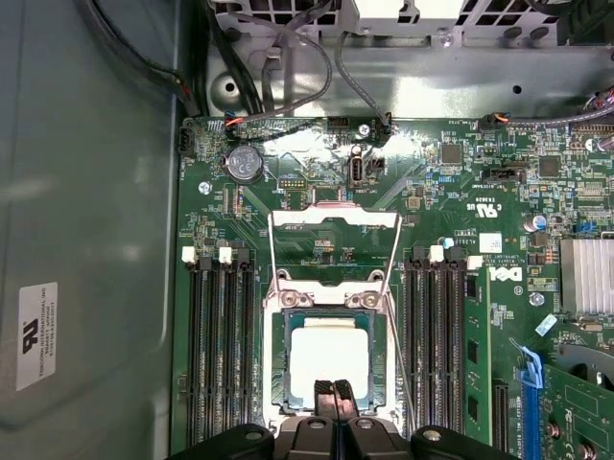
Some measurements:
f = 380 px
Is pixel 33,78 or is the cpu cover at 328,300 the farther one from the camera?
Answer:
Probably the cpu cover at 328,300.
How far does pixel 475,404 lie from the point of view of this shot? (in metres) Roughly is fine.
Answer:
It's 0.20 metres away.
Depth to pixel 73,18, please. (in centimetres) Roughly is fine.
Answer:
Approximately 13 centimetres.
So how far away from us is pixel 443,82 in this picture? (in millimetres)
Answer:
About 242 millimetres.
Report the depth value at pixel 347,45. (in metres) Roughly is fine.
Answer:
0.24 metres, roughly.
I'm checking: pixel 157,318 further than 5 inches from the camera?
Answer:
yep
